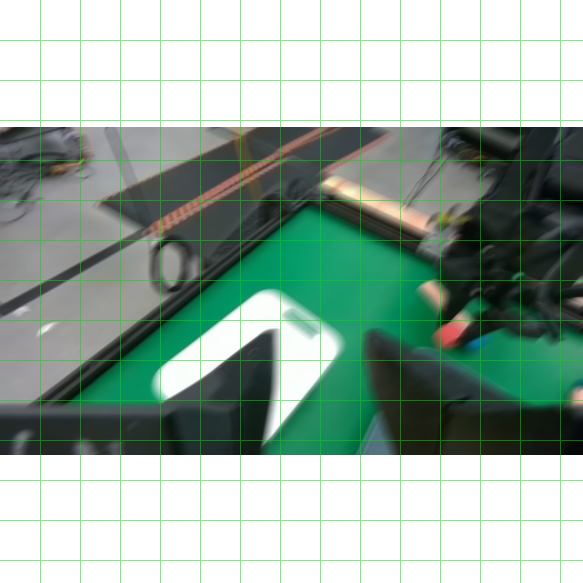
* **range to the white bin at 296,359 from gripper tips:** 33.6 cm.
